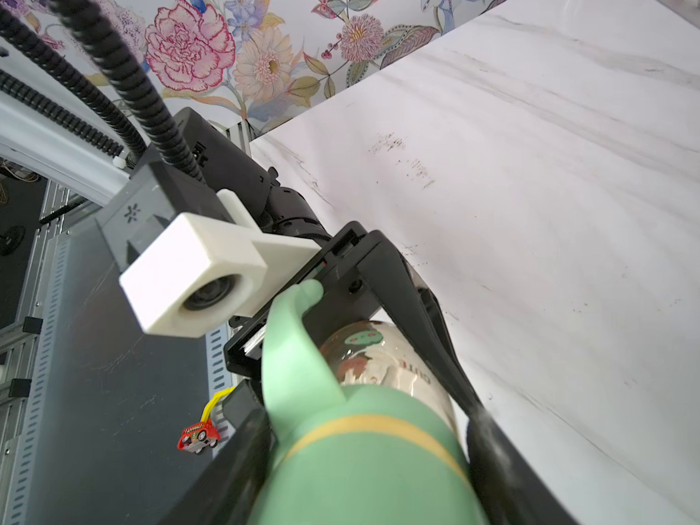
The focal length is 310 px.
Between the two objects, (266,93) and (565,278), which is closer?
(565,278)

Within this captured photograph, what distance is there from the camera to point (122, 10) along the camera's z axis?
1.601 ft

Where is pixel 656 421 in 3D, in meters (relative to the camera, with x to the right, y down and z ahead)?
(0.296, 0.143, 0.288)

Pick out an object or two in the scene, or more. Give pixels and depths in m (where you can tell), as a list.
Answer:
- collar handle [291,343]: 0.098 m
- small red toy car [198,435]: 0.418 m
- dome cap [365,493]

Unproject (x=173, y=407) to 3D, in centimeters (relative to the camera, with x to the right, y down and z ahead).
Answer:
(-26.0, 19.9, 48.1)

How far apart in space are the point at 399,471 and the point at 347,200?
457 mm

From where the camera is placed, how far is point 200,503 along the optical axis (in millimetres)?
65

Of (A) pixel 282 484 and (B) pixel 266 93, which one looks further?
(B) pixel 266 93

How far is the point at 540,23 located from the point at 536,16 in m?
0.019

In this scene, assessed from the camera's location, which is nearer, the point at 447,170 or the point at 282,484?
the point at 282,484

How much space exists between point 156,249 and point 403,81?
1.913 ft

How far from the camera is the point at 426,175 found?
0.472 m

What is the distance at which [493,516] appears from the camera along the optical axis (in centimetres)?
7.5

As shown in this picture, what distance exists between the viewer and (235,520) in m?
0.074

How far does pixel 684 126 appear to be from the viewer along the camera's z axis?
0.368 meters

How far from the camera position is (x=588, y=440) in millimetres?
301

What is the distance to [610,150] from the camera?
1.276ft

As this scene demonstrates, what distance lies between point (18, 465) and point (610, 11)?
1173 millimetres
